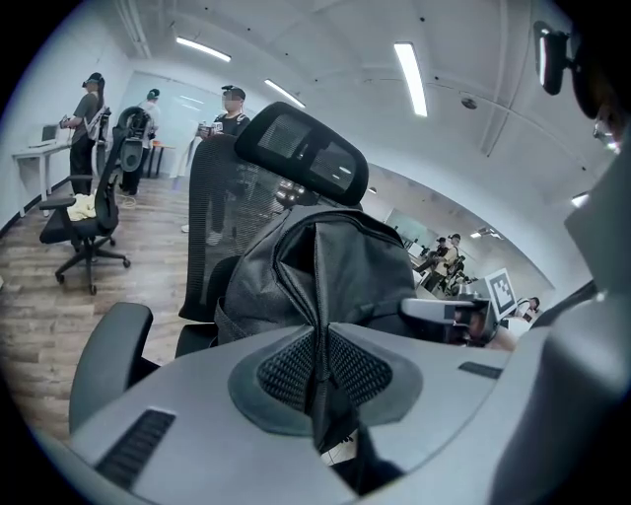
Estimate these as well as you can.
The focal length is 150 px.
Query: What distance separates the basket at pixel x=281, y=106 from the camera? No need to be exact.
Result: not in frame
Query: The headrest at pixel x=301, y=153 — depth? No need to be exact.
Result: 35 centimetres
Query: Please estimate how far the spot at pixel x=424, y=303 lies from the spot at pixel x=371, y=258. No need to be exact.
Result: 9 centimetres
